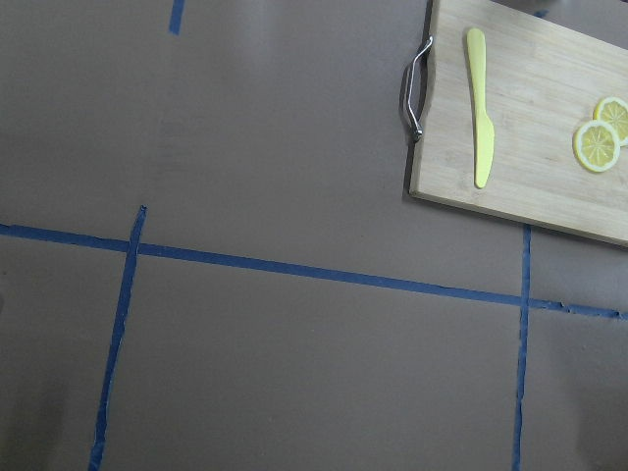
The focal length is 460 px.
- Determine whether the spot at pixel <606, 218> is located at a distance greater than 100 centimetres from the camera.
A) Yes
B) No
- B
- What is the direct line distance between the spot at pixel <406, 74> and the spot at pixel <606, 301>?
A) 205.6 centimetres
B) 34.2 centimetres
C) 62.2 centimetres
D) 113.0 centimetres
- B
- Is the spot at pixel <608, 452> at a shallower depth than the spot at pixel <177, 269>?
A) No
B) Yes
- A
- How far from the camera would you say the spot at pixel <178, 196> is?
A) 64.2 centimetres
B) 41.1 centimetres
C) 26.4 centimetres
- B
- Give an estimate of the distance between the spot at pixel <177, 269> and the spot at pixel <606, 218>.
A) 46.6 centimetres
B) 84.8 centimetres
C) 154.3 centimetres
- A
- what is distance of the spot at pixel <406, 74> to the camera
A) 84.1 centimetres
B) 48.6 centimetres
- B
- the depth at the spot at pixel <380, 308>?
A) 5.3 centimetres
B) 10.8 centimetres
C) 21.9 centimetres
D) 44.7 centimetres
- D
